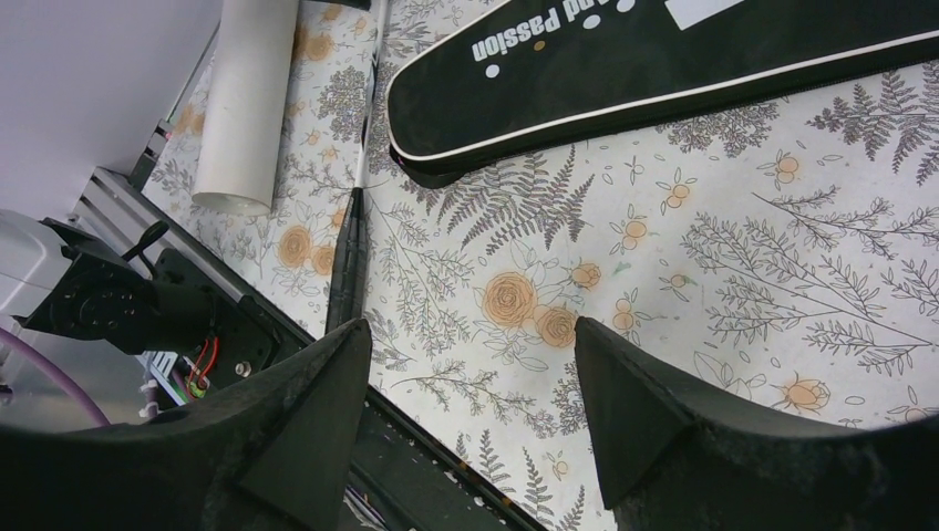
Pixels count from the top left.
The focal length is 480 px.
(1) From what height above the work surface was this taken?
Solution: 12.6 inches
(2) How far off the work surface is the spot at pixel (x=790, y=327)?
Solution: 0.0 inches
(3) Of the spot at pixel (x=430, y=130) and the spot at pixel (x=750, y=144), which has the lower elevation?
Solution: the spot at pixel (x=750, y=144)
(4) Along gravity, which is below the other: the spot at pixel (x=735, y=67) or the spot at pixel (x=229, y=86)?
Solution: the spot at pixel (x=735, y=67)
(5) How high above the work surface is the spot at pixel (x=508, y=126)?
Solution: 0.9 inches
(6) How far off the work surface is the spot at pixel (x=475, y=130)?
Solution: 1.0 inches
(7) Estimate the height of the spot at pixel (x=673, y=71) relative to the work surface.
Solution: 0.8 inches
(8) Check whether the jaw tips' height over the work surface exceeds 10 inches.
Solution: no
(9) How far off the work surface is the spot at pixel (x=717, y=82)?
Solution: 0.7 inches
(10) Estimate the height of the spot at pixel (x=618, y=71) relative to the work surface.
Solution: 0.8 inches
